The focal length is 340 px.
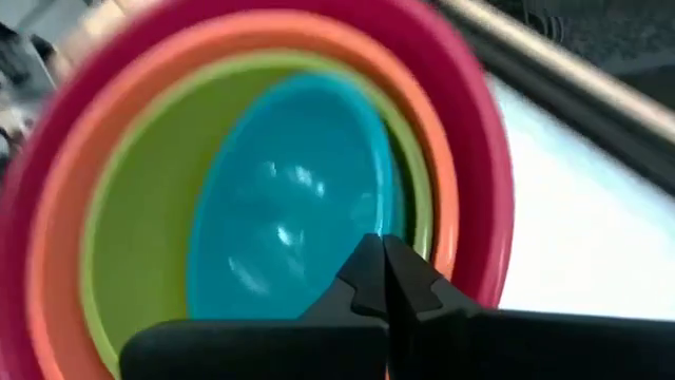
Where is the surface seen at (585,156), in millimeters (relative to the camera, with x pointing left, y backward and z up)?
(-159, -218, 22)

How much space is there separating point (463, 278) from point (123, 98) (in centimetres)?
20.0

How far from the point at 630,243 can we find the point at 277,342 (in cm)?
24.3

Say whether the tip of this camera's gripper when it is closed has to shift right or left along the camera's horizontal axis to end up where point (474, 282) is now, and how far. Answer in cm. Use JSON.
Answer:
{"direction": "right", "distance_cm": 4.1}

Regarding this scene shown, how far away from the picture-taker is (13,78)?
34.5 centimetres

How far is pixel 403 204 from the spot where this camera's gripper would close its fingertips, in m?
0.042

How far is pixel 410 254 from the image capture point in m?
0.087

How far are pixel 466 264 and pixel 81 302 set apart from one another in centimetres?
18.6

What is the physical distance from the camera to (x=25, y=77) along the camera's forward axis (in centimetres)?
34.7

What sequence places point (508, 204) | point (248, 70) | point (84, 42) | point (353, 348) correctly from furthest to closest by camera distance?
1. point (84, 42)
2. point (248, 70)
3. point (508, 204)
4. point (353, 348)

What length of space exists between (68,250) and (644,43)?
2.338 feet

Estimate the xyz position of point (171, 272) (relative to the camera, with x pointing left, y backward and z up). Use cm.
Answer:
(10.1, -20.5, -4.9)

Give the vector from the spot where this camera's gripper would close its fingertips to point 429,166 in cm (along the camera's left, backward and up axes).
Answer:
(-2.8, -3.7, 2.9)

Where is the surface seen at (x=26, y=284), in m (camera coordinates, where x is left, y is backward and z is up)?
(0.156, -0.169, -0.046)

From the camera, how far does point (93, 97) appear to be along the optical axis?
20.1cm

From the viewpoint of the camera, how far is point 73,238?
0.599ft

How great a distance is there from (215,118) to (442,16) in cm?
18.7

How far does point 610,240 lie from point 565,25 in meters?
0.477

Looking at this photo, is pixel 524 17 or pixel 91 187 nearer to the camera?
pixel 91 187

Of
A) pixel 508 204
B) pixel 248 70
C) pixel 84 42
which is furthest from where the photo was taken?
pixel 84 42

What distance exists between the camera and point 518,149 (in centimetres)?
23.1

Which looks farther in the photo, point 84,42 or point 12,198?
point 84,42

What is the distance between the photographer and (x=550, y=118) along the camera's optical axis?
0.231 meters

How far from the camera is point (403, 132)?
0.496ft

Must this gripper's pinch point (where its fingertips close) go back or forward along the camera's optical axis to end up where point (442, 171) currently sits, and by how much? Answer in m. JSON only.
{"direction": "forward", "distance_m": 0.031}

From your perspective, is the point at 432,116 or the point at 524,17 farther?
the point at 524,17

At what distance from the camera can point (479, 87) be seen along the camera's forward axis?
5.53 inches
